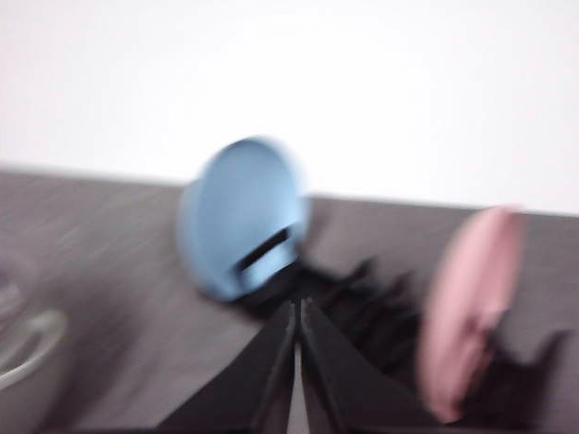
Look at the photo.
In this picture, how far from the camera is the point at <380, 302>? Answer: approx. 51.9 cm
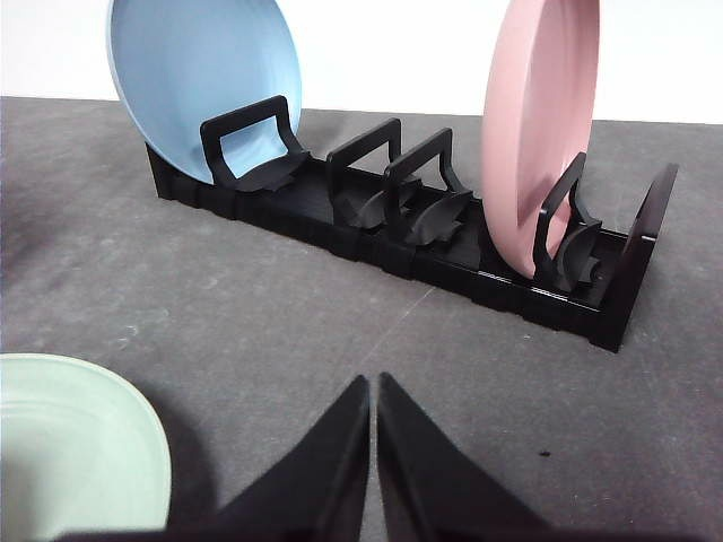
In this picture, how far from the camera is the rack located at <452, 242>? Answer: approx. 40.0 cm
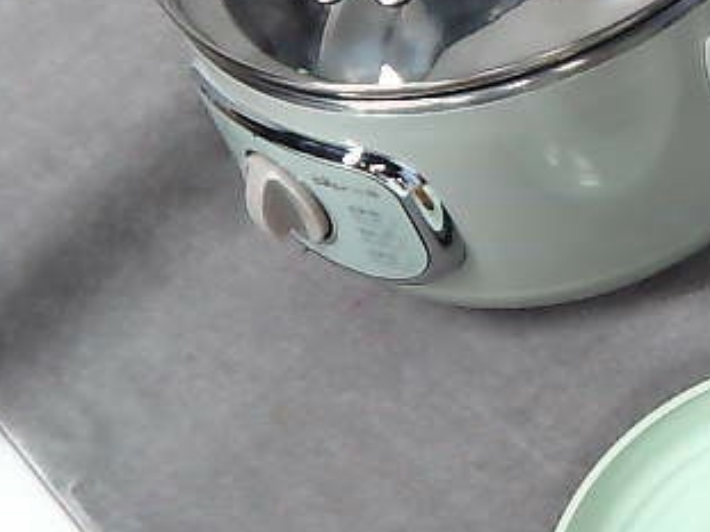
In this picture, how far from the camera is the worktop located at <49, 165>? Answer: approx. 57.4 cm
